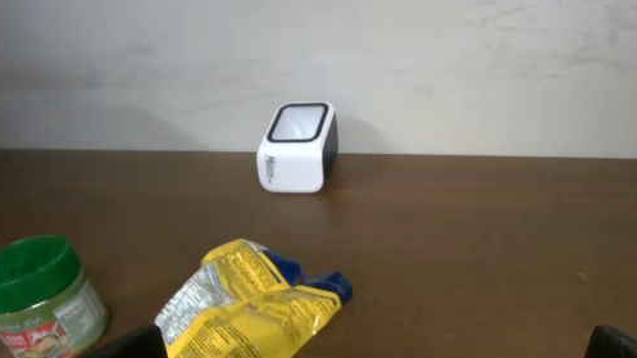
- With the camera turning leftward, would whatever is at the centre of the current view leave the shot later or earlier than the green lid?
= earlier
- If a robot correctly reported which side of the yellow packet seen at column 246, row 312 the green lid is on, what did it report, left or right?
= left
- Swiping the yellow packet seen at column 246, row 312 away from the gripper: right or left, from the camera's view?
= left
